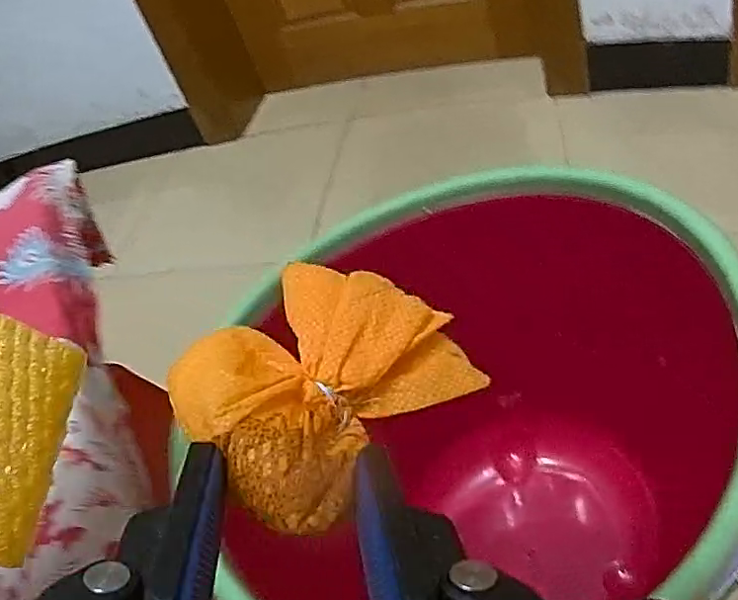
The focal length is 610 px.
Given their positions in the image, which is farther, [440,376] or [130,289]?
[130,289]

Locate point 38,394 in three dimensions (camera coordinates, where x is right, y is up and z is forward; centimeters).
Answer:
(-10.3, -3.0, 16.9)

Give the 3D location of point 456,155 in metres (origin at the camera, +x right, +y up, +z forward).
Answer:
(0.186, 0.298, 1.232)

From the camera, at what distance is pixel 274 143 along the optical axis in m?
1.459

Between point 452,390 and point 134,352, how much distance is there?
3.511ft

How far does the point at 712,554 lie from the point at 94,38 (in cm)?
162.1

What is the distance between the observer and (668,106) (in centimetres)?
116.9

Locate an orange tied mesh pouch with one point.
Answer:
[295,444]

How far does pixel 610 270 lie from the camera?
0.293m

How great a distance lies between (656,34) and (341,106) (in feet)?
2.610

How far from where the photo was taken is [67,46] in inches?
53.83

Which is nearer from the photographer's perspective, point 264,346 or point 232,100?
point 264,346

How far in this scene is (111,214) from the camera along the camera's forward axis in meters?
1.477

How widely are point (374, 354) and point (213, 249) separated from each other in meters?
1.162

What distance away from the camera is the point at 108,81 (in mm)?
1449

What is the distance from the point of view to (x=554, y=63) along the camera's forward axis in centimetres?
122.8

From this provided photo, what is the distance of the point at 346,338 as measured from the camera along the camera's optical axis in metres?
0.138
